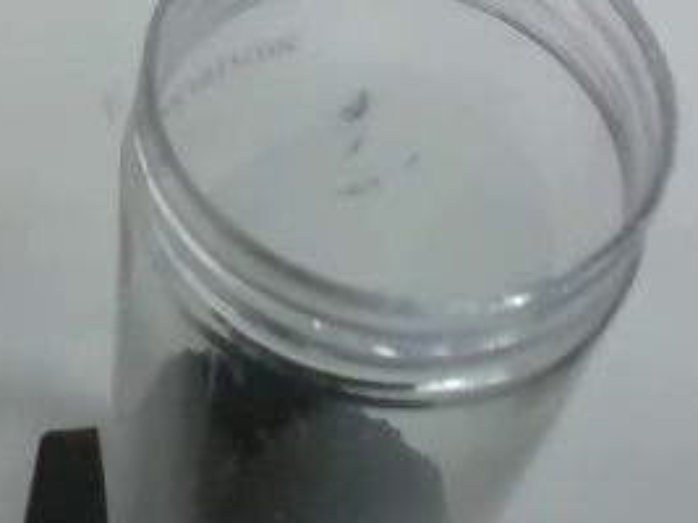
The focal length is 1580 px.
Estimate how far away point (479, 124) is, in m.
0.18
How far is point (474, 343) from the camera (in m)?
0.17
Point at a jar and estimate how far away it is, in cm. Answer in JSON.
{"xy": [398, 302], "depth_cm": 16.6}
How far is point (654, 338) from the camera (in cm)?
36.8
